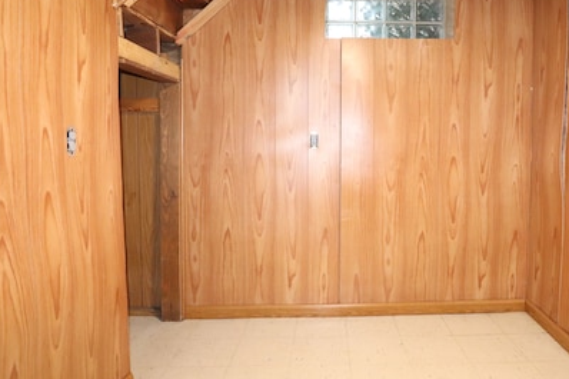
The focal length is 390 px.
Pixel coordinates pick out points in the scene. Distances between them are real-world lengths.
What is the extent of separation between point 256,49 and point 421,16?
4.39 feet

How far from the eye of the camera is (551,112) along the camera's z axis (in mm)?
2570

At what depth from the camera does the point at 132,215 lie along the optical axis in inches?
133

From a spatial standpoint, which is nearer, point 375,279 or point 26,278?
point 26,278

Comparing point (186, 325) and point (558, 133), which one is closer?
point (558, 133)

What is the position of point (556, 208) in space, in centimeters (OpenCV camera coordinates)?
(191, 13, 254)

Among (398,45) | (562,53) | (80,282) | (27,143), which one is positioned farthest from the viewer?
(398,45)

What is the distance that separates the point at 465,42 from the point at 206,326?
2.94 metres

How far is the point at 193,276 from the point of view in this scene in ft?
10.5

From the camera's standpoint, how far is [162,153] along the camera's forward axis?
310 centimetres

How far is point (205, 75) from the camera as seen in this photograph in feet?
9.92

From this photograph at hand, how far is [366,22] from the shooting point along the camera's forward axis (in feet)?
9.84

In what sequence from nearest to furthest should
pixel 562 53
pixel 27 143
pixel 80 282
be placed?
pixel 27 143, pixel 80 282, pixel 562 53

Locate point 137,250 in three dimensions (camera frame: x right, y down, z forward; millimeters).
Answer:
(-1172, 492, 3405)

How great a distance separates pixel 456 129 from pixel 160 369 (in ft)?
8.65

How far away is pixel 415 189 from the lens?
2984 mm

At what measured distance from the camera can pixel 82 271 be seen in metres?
1.92

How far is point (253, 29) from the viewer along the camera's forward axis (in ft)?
9.70

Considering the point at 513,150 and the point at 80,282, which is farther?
the point at 513,150

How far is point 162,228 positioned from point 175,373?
3.53ft

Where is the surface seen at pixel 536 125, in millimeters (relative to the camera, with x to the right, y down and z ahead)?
(1943, -495, 2776)

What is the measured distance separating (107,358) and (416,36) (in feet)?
9.73

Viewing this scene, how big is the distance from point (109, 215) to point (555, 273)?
2.86 metres
